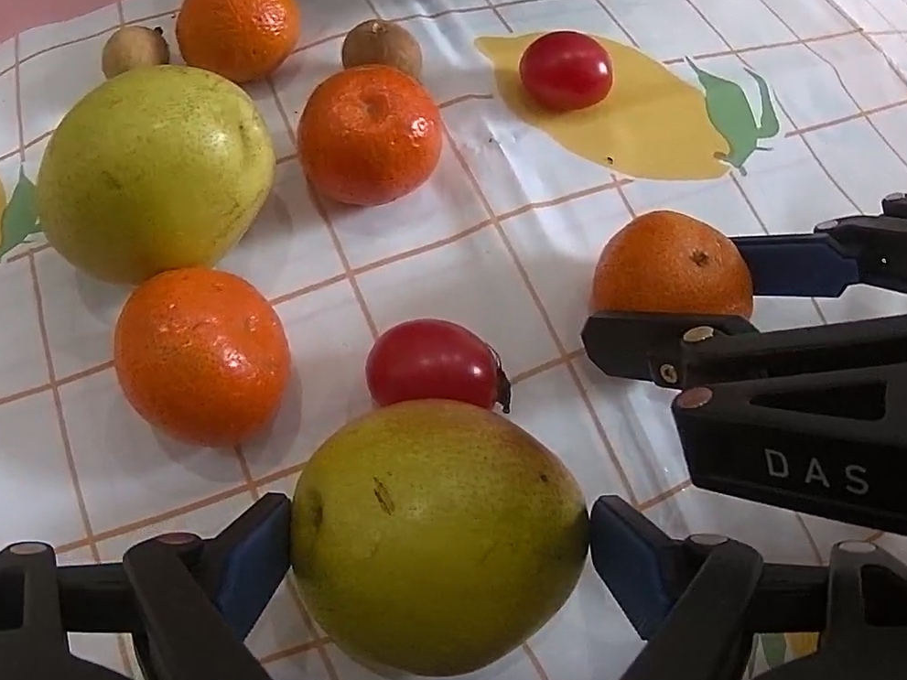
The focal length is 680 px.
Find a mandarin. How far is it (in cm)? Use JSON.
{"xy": [203, 360], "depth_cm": 15.3}
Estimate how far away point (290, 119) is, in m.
0.222
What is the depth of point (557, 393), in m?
0.196
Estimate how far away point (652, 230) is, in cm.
18.3
